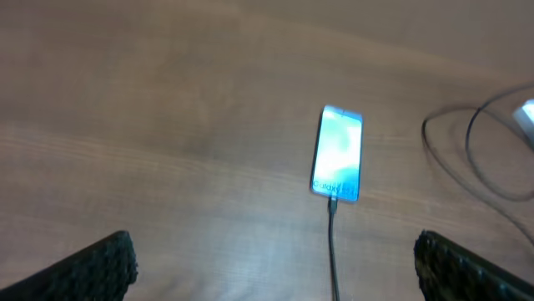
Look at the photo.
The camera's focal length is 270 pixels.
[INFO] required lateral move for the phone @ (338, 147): Right.
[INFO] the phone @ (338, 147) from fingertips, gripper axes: Right 11.6 cm, down 11.9 cm, forward 33.3 cm.
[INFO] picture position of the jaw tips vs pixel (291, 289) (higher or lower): Higher.
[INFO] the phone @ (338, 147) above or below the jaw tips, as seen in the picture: Above.
